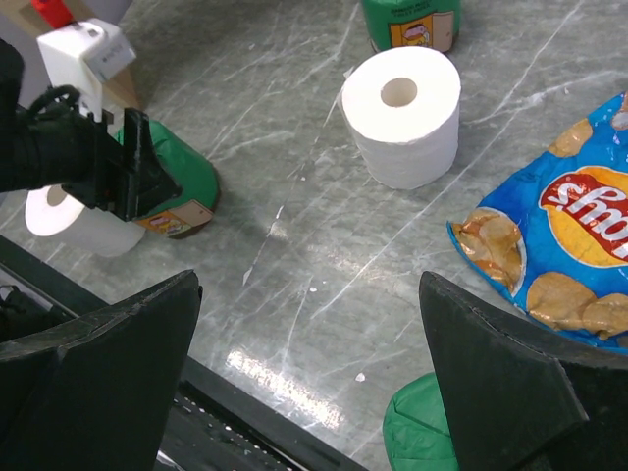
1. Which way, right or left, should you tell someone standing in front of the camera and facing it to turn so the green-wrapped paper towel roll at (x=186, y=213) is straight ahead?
Right.
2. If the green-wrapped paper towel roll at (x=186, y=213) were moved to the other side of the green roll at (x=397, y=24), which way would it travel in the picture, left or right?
Right.
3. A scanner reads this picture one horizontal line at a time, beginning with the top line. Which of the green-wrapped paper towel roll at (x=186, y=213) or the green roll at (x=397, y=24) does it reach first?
The green roll.
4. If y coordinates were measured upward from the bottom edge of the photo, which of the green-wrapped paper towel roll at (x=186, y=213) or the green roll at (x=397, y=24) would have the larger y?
The green roll.
